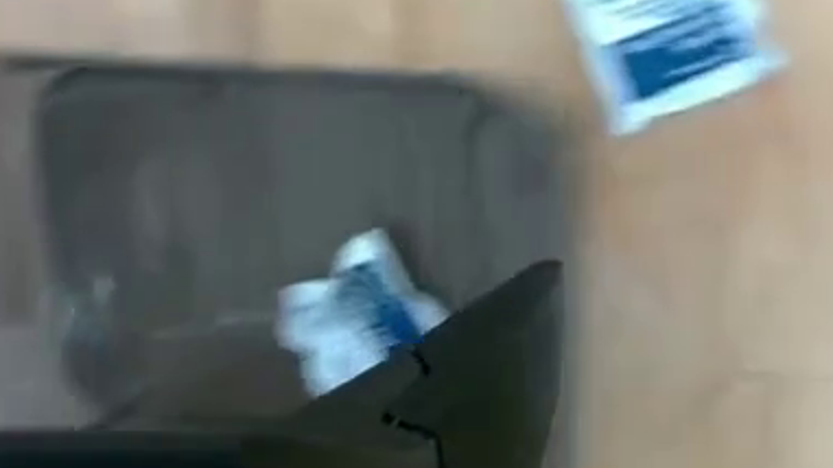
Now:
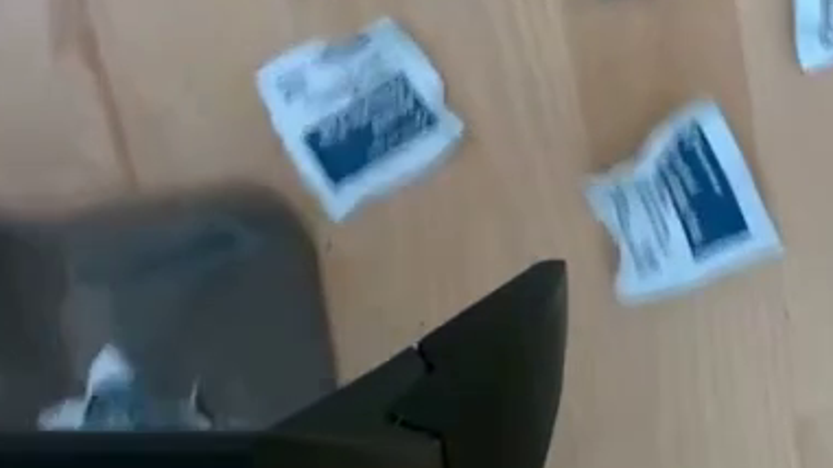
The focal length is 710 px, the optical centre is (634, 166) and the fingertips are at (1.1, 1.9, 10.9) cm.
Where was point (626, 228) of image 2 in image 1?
out of view
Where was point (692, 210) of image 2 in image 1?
out of view
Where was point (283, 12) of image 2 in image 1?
out of view
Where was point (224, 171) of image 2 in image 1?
[506, 67]
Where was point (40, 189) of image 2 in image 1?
[310, 48]
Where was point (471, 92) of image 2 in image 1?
[791, 30]
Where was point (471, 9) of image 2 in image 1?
out of view
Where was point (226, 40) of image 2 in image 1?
out of view
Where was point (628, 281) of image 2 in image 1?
out of view
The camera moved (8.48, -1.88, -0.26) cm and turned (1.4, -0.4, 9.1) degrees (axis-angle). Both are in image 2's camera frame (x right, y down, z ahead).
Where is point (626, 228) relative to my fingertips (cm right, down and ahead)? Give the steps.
Same point in image 1: out of view, so can't triangulate
Depth ≈ 20.4 cm
Right of the camera = (x - centre x) · depth / focal length = (626 - 634) · 20.4 / 710 = -0.2 cm
Down from the camera = (y - centre y) · depth / focal length = (228 - 166) · 20.4 / 710 = 1.8 cm
Offset = (right, down, depth) - fingertips = (-0.2, 1.8, 20.4) - (1.1, 1.9, 10.9) = (-1.3, -0.1, 9.5) cm
Would closing now pinch that exact spot? no
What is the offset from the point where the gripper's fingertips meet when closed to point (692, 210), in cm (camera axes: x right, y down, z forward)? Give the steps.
Same point in image 1: out of view, so can't triangulate
Depth ≈ 20.2 cm
Right of the camera = (x - centre x) · depth / focal length = (692 - 634) · 20.2 / 710 = 1.7 cm
Down from the camera = (y - centre y) · depth / focal length = (210 - 166) · 20.2 / 710 = 1.3 cm
Offset = (right, down, depth) - fingertips = (1.7, 1.3, 20.2) - (1.1, 1.9, 10.9) = (0.6, -0.6, 9.3) cm
Would closing now pinch that exact spot? no
